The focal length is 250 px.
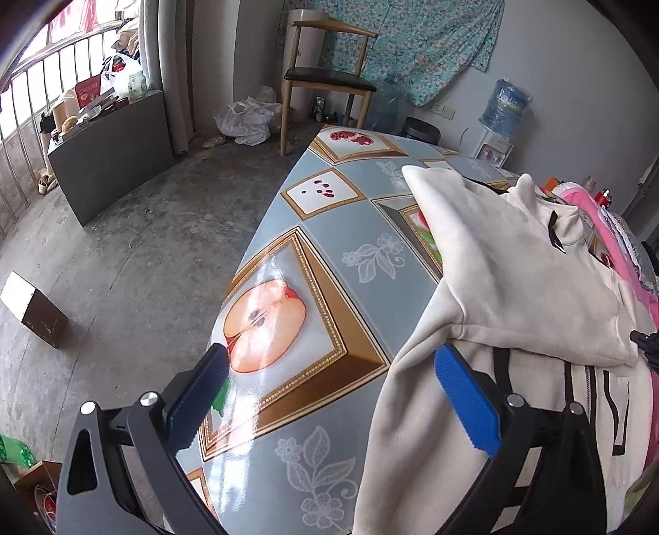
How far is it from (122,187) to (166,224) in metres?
0.40

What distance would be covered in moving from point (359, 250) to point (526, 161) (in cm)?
217.6

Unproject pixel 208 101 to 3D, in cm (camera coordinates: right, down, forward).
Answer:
(-68.2, -98.5, 104.2)

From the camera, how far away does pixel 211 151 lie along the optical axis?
3.591 feet

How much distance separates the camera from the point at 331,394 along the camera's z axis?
5.29 inches

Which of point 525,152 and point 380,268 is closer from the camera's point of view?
point 380,268

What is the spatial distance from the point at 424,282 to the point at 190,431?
0.589ft

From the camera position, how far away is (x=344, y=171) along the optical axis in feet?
0.92

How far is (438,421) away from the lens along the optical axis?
0.11 m

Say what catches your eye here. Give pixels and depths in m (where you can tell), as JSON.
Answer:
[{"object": "water dispenser", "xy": [504, 107]}, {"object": "patterned table", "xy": [329, 231], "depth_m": 0.215}, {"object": "cream zip-up jacket", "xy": [515, 288], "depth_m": 0.176}, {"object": "wooden chair", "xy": [329, 78], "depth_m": 0.857}, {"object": "small cardboard box", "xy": [33, 309]}]

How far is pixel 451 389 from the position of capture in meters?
0.09

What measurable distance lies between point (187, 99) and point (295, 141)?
2.178 ft

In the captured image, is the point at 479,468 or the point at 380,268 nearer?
the point at 479,468

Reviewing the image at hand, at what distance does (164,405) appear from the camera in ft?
0.20

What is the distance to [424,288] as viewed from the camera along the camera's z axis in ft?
0.60

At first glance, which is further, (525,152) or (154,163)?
(525,152)

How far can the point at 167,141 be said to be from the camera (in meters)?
0.88

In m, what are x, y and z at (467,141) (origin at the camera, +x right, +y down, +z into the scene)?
(0.998, -0.985, 1.451)
